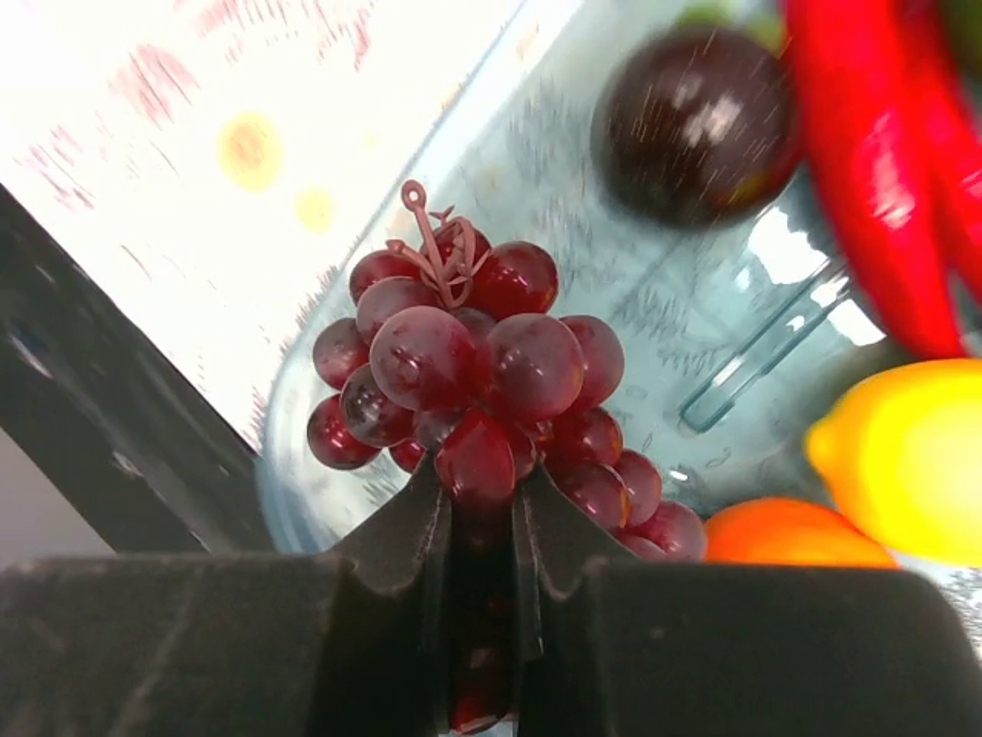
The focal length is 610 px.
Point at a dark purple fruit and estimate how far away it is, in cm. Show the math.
Pixel: (697, 146)
Opposite edges: (593, 136), (794, 114)
Apparent size = √((794 − 593)² + (136 − 114)²) = 202 px
Real size ≈ 5.7 cm
Distance from the camera = focal length × real size ÷ apparent size = 610 × 5.7 ÷ 202 = 17.2 cm
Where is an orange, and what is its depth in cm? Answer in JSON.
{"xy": [772, 530], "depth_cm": 20.3}
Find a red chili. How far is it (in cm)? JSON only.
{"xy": [847, 60], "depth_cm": 17.5}
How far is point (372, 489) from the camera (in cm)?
29.6
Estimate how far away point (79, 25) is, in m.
0.284
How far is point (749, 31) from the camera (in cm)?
17.6
